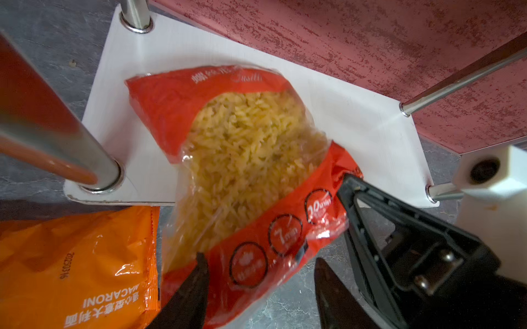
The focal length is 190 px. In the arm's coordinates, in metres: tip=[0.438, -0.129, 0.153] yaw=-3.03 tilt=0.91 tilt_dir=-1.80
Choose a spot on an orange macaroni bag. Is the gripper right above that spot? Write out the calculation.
Orange macaroni bag: pixel (71, 264)
Going straight down, the gripper lands at: (223, 258)
Offset right in the image ≈ -0.108 m
Offset up in the image ≈ -0.001 m
Image right, in the arm's axes = (cos(yaw), sin(yaw)) = (cos(-3.03), sin(-3.03)) = (-0.994, -0.111)
Image up, in the arm's axes = (-sin(yaw), cos(yaw)) = (0.111, -0.994)
Move = offset right * image right + offset up * image up = -0.108 * (-0.994, -0.111) + (-0.001) * (0.111, -0.994) = (0.107, 0.013) m
Target = tip + move = (0.438, -0.129) + (0.107, 0.013) = (0.545, -0.116) m
Length of the move = sqrt(0.107^2 + 0.013^2) = 0.108 m
Lined up (within 0.02 m)? 0.108 >= 0.02, so no
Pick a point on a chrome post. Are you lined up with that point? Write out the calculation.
Chrome post: pixel (57, 159)
Going straight down, the gripper lands at: (223, 258)
Offset right in the image ≈ -0.097 m
Offset up in the image ≈ 0.048 m
Image right, in the arm's axes = (cos(yaw), sin(yaw)) = (cos(-3.03), sin(-3.03)) = (-0.994, -0.111)
Image up, in the arm's axes = (-sin(yaw), cos(yaw)) = (0.111, -0.994)
Move = offset right * image right + offset up * image up = -0.097 * (-0.994, -0.111) + 0.048 * (0.111, -0.994) = (0.102, -0.037) m
Target = tip + move = (0.438, -0.129) + (0.102, -0.037) = (0.540, -0.166) m
Length of the move = sqrt(0.102^2 + (-0.037)^2) = 0.109 m
Lined up (within 0.02 m)? 0.109 >= 0.02, so no
